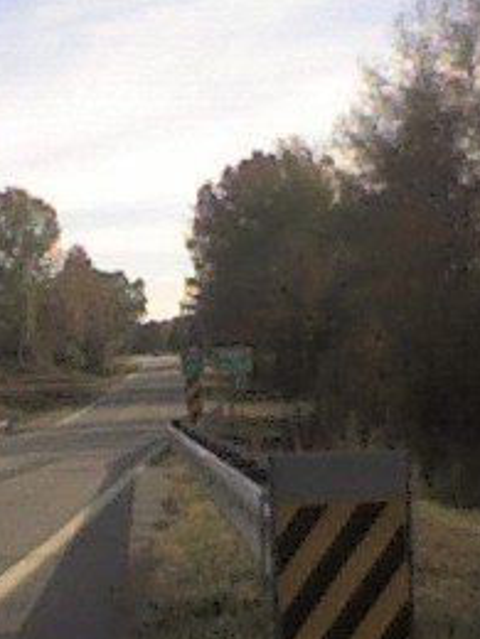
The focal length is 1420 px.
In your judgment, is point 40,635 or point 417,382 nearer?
point 40,635

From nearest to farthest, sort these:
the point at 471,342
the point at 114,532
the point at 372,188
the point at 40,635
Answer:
the point at 40,635
the point at 114,532
the point at 471,342
the point at 372,188

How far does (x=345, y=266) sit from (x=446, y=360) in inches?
406

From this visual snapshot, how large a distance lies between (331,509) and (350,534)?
15 centimetres

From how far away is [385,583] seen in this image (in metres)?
6.83

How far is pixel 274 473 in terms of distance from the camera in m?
6.86

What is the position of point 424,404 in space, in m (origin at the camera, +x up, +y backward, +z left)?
(-2.15, -36.12, -4.63)

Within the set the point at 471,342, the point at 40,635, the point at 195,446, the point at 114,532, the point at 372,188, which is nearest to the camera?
the point at 40,635

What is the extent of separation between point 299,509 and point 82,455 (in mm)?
31108

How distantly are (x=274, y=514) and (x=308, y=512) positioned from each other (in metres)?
0.17

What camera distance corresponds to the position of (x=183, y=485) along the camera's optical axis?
2396 centimetres

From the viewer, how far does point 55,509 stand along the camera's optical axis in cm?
2060

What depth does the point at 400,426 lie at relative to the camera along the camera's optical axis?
36.0 meters

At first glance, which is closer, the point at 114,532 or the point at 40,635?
the point at 40,635

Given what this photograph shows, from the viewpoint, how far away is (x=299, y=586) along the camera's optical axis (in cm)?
678

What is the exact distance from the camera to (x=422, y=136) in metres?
39.5

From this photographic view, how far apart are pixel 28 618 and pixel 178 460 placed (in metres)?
21.2

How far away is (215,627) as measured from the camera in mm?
9137

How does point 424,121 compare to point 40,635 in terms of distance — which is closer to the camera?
point 40,635

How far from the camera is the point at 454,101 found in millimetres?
39898

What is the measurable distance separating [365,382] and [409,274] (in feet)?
12.8

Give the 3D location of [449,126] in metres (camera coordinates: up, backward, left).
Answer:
(5.28, -39.49, -5.70)

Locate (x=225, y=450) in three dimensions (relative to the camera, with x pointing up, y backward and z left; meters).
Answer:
(-1.75, -18.75, 0.20)
